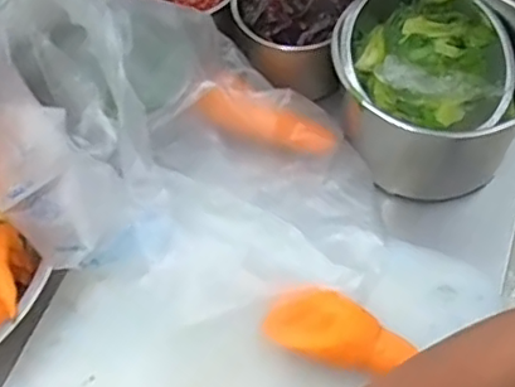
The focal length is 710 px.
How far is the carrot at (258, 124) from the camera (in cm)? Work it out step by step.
Opposite edges: (200, 97), (332, 149)
Physical size ≈ 12.6 cm
Apparent size = √((332 − 200)² + (149 − 97)²) = 142 px
Distance = focal length × physical size / apparent size = 710 × 12.6 / 142 = 63.0 cm
